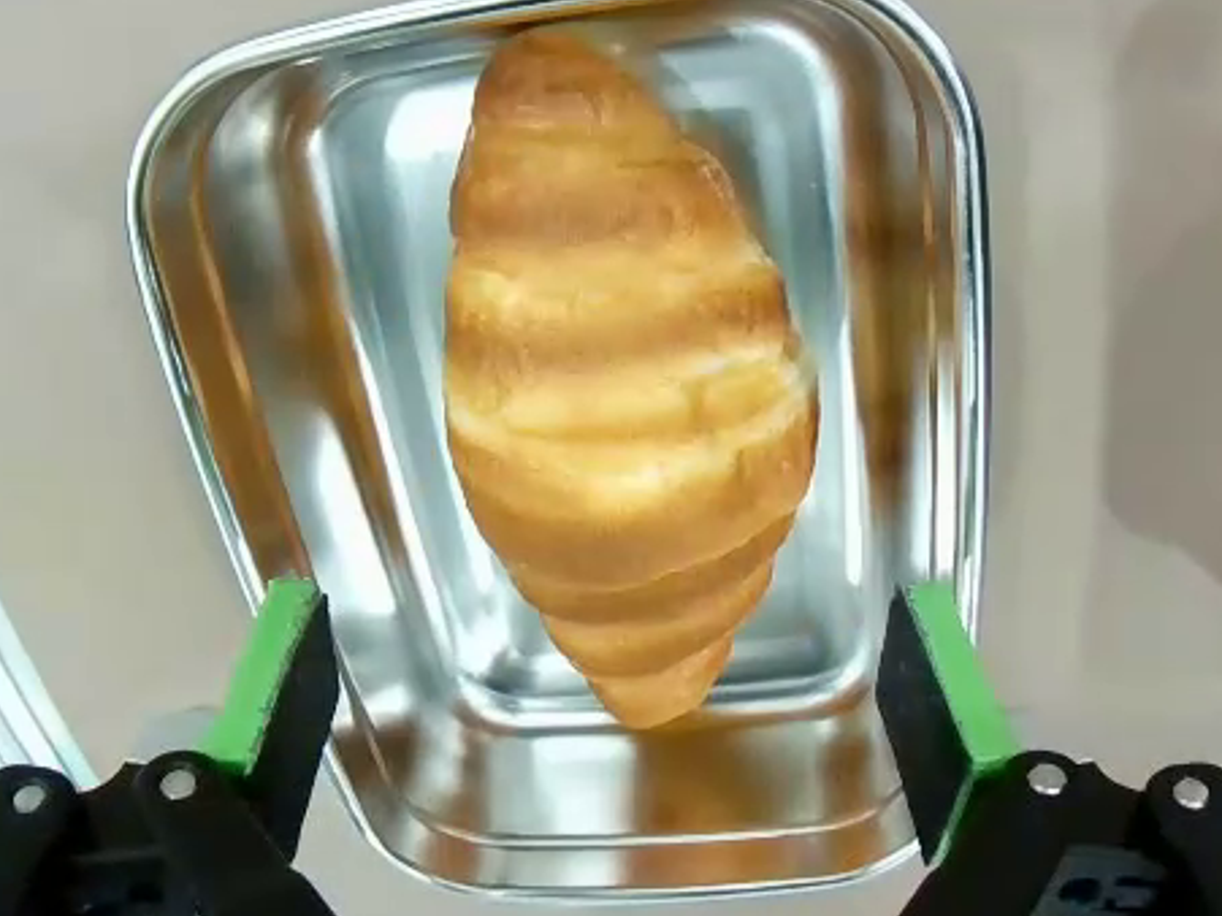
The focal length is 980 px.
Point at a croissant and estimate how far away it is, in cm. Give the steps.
Position in the image: (627, 391)
Opposite edges: (445, 380), (811, 380)
Size in pixels = 811 - 445 = 366 px
Actual size ≈ 6.3 cm
Depth = focal length · actual size / size in pixels = 980 · 6.3 / 366 = 16.9 cm
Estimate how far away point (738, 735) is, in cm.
22.0
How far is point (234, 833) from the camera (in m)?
0.081
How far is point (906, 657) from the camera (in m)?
0.119
